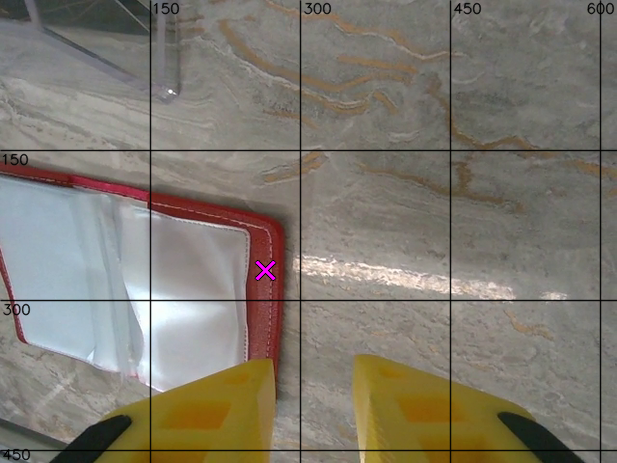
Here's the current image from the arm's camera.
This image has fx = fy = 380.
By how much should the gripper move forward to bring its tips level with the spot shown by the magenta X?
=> The spot shown by the magenta X is 0.049 m ahead.
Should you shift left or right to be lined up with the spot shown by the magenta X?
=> Pretty sure it's left.
